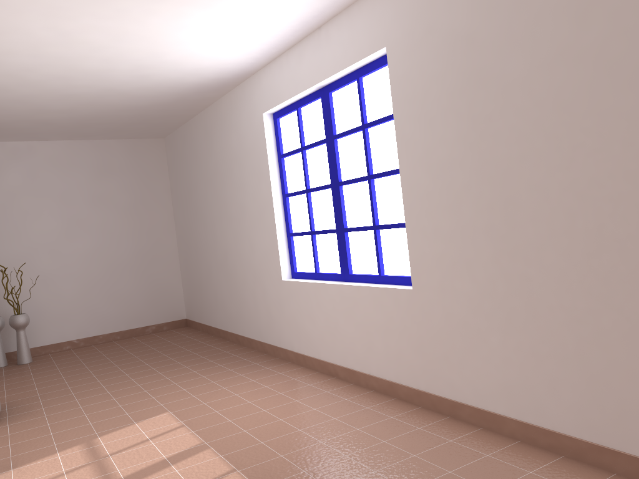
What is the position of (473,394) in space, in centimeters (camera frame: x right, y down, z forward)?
(82, 82, 294)

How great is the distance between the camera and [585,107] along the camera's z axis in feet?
7.28

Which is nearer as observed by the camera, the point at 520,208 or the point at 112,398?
the point at 520,208

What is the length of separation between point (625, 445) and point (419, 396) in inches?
49.7

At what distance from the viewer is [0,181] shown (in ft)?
20.7

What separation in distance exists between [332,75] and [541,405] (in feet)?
7.89

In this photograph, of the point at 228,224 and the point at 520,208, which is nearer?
the point at 520,208

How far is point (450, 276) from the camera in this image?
118 inches

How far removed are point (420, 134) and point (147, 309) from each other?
16.8ft

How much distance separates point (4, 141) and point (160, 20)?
3990 millimetres

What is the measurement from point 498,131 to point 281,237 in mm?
2501

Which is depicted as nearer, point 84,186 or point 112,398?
point 112,398

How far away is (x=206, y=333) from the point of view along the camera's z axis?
259 inches

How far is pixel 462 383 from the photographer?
118 inches

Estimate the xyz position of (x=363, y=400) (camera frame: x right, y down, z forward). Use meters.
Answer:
(0.28, 1.03, 3.55)

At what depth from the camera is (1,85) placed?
169 inches

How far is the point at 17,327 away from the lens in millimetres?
5983

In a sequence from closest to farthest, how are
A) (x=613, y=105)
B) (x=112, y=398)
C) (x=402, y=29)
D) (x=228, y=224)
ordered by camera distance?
(x=613, y=105)
(x=402, y=29)
(x=112, y=398)
(x=228, y=224)

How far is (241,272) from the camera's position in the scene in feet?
18.1

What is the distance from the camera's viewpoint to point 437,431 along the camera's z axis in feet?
9.58

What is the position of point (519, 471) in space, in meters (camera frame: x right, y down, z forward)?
(0.86, 1.00, 2.38)

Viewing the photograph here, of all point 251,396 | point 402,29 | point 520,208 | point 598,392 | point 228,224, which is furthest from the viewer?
point 228,224

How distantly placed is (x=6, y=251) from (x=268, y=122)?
3702mm
